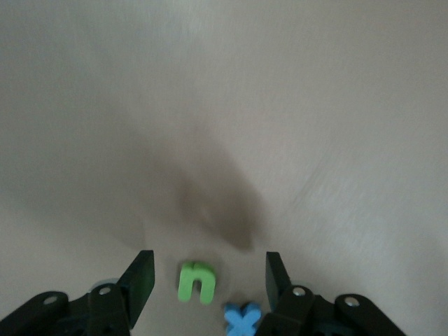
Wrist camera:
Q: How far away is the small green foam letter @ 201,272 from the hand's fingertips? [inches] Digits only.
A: 0.4
